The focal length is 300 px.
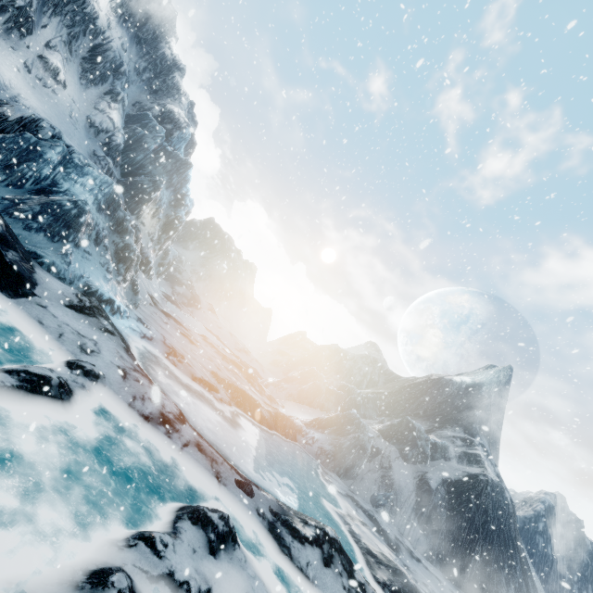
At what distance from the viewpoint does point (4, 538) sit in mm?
3906

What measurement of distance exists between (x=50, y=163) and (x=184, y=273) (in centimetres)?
5500

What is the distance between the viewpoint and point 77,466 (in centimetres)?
584

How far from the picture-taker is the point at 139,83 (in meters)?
34.7

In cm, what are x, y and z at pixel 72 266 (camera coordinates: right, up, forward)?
(-1059, 143, 1403)

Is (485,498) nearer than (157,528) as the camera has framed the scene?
No

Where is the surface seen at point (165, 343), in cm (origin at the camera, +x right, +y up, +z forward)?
(-799, -285, 1808)

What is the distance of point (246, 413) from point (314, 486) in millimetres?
6488

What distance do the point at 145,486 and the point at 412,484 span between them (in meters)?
32.1

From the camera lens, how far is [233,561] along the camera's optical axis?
645cm

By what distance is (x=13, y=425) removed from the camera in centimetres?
546

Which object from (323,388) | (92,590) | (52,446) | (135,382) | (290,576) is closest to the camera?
(92,590)

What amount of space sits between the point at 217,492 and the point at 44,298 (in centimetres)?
826

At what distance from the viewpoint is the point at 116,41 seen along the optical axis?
3070cm

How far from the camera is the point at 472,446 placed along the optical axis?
39719 millimetres

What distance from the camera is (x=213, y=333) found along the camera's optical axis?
60.3m

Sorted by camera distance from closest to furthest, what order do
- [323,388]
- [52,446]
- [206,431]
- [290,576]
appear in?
1. [52,446]
2. [290,576]
3. [206,431]
4. [323,388]

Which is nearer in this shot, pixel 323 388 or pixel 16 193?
pixel 16 193

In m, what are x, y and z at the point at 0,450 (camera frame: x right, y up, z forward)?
(-4.89, -2.55, 4.90)

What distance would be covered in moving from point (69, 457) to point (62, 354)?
3.66m

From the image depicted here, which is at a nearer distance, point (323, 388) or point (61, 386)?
point (61, 386)

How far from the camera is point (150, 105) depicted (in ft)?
114

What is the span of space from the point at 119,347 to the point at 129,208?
2314 cm
